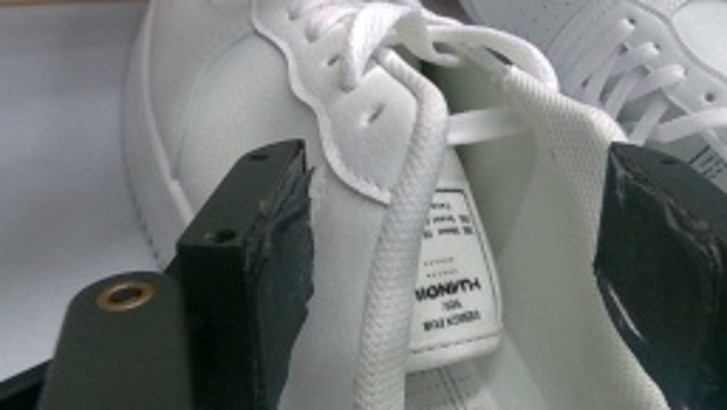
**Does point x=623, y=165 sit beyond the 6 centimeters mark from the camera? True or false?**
True.

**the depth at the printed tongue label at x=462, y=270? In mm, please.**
Somewhere near 162 millimeters.

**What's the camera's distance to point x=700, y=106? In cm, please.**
Approximately 24.8 centimeters.

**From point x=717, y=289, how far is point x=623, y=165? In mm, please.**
Close to 29 millimeters.

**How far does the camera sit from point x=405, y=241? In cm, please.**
Looks like 10.4 centimeters.

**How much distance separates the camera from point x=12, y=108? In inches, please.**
I'd say 8.2 inches.

